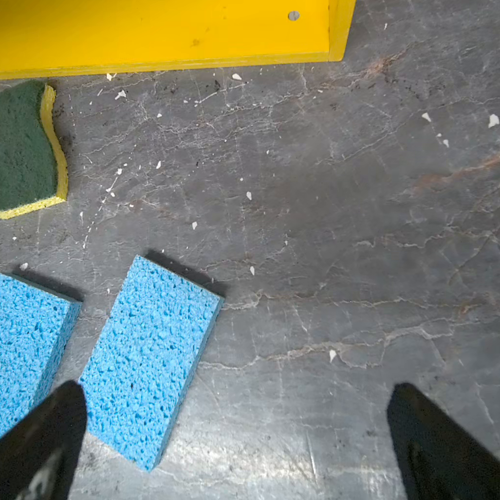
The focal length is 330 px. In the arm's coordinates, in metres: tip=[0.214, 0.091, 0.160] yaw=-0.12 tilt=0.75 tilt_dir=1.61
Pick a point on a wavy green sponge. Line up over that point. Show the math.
Wavy green sponge: pixel (19, 150)
Going straight down, the gripper lands at: (275, 343)
Error right in the picture ~ -0.218 m
Error up in the picture ~ 0.146 m
Picture right, in the arm's axes = (cos(yaw), sin(yaw)) = (cos(-0.12), sin(-0.12)) = (0.993, -0.120)
Picture up, in the arm's axes = (-sin(yaw), cos(yaw)) = (0.120, 0.993)
Move = error right * picture right + error up * picture up = -0.218 * (0.993, -0.120) + 0.146 * (0.120, 0.993) = (-0.199, 0.171) m
Target = tip + move = (0.214, 0.091) + (-0.199, 0.171) = (0.015, 0.262) m
Length of the move = sqrt((-0.199)**2 + 0.171**2) = 0.262 m
Lined up already (within 0.02 m)? 0.262 >= 0.02, so no
